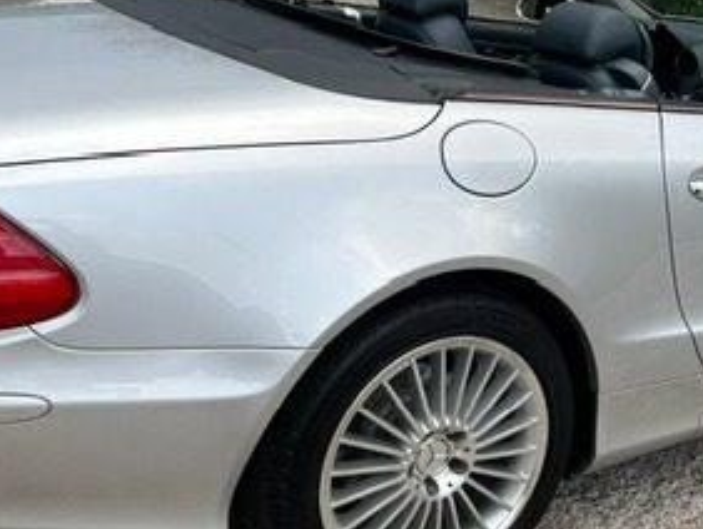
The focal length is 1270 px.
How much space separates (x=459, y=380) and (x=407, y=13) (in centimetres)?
111

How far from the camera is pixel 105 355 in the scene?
215 cm

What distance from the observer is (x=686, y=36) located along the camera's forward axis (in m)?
3.60

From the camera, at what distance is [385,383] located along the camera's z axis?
93.3 inches

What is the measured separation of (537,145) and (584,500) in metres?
1.02

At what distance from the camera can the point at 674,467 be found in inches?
126

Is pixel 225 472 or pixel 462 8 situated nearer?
pixel 225 472

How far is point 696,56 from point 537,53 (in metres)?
0.84

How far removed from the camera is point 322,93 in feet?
7.81

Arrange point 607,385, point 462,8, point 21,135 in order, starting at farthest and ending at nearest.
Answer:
point 462,8
point 607,385
point 21,135

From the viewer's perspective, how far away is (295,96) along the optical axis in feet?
7.75

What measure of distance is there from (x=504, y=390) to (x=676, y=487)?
0.82m

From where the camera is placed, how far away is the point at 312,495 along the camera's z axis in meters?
2.35

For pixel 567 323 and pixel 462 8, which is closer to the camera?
pixel 567 323

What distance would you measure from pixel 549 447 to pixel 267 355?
2.32ft

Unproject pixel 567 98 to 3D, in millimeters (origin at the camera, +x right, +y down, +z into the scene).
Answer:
(434, -335, 2534)

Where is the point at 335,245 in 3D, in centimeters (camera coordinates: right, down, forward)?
(-3, -3, 224)

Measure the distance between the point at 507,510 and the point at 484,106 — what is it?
83 cm

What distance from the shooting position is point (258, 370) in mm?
2204

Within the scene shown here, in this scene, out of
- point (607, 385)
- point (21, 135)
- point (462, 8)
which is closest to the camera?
point (21, 135)

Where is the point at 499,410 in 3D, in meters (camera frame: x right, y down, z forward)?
(0.30, 0.29, 2.53)

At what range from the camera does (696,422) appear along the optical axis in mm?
2795
